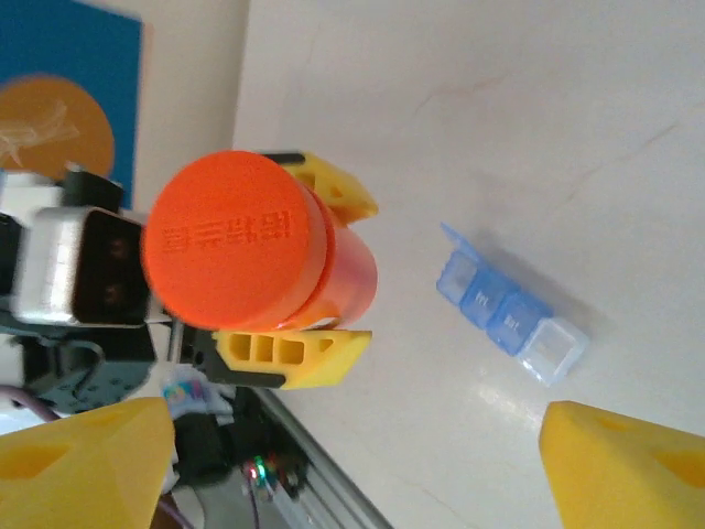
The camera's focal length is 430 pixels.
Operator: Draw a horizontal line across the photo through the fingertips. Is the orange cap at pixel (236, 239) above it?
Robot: yes
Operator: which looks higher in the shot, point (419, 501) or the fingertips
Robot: the fingertips
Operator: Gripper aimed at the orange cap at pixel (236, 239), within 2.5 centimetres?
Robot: no
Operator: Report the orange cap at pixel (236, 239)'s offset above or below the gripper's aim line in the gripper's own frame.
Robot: up: 1.0 inches
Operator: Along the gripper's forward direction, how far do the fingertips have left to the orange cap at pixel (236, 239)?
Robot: ~1.5 inches
